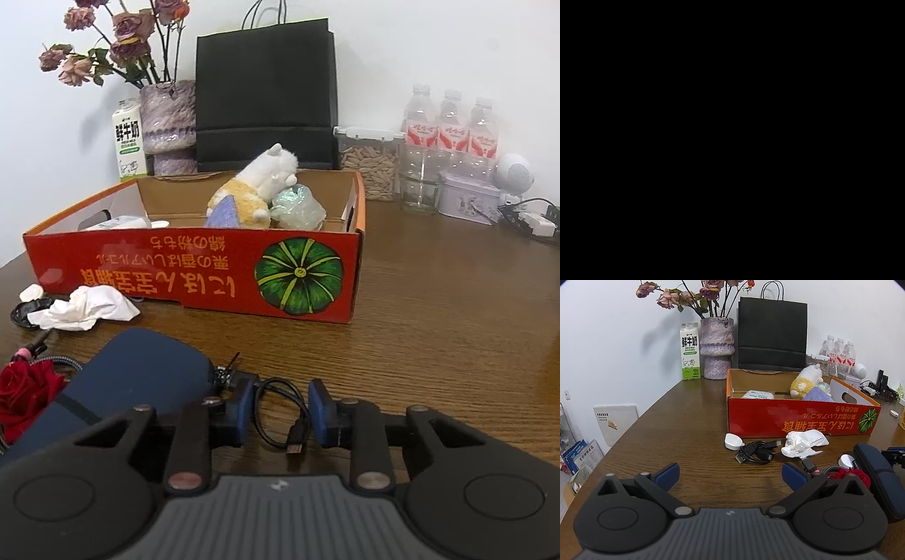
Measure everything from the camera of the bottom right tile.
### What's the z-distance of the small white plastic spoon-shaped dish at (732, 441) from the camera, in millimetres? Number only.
235

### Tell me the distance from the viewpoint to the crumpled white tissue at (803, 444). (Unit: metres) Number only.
0.215

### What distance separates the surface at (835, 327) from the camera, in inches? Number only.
20.8

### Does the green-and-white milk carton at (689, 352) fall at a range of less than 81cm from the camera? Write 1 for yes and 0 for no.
1

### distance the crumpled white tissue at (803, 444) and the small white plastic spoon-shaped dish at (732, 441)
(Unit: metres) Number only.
0.104

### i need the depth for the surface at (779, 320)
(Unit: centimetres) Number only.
47.0

